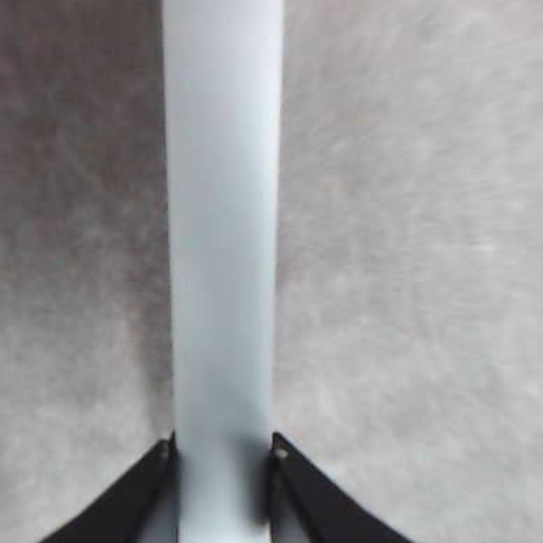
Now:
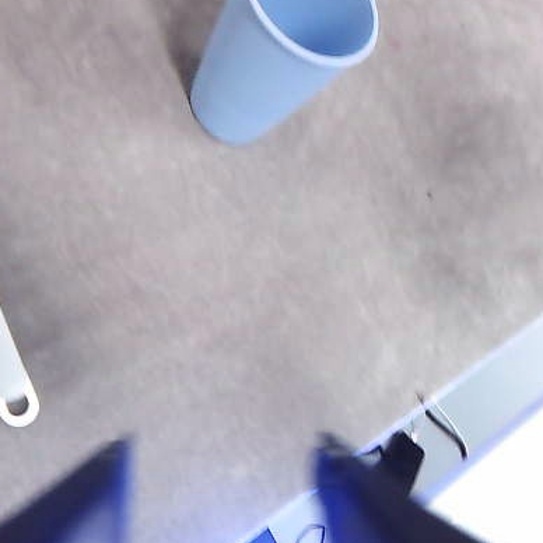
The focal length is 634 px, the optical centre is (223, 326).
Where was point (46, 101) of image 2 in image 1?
[439, 33]
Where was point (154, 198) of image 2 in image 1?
out of view
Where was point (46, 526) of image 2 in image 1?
on the gripper
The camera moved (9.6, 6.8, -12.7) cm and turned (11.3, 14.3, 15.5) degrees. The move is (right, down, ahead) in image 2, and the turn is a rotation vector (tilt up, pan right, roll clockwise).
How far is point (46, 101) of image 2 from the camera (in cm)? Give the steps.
Same point in image 1: (439, 33)
Lens distortion: small
With the camera's turn undone = (439, 33) rotated by (-11.3, -14.3, -15.5) degrees = (205, 159)
Shift in x = 205 - 46 = 159 px
Pixels from centre = 205 - 223 = -18 px
Depth = (focal length * move right - pixels from centre * move ahead) / shift = (634 * 9.6 - (-18) * (-12.7)) / 159 = (6086.4 - 228.6) / 159 = 5857.8 / 159 = 36.8 cm
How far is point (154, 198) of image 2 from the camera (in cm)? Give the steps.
Same point in image 1: out of view, so can't triangulate
Depth by eye ~ 38.5 cm
